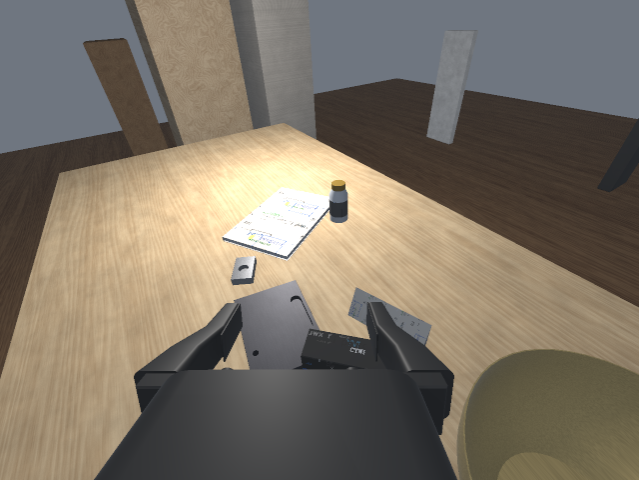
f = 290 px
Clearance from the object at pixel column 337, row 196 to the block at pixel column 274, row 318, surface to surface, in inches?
approx. 8.5 inches
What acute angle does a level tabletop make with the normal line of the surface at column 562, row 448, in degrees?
approx. 49 deg
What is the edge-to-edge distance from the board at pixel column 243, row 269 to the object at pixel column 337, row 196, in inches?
approx. 7.9 inches
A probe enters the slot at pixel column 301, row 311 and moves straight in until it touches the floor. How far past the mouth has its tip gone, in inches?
approx. 0.3 inches
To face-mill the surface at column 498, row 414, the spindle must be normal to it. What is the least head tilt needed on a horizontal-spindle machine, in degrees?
approx. 38 deg
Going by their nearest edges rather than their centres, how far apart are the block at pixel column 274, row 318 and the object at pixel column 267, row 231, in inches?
approx. 3.2 inches
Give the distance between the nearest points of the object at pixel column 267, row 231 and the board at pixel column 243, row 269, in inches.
approx. 1.0 inches
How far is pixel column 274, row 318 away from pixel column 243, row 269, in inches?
approx. 6.1 inches
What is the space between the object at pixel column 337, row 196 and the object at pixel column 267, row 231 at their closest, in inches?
approx. 0.5 inches
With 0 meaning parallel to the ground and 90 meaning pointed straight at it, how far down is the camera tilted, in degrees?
approx. 38 deg
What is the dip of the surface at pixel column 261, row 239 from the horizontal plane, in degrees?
approx. 0 deg
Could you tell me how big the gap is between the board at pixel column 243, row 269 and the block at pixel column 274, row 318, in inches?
approx. 1.9 inches
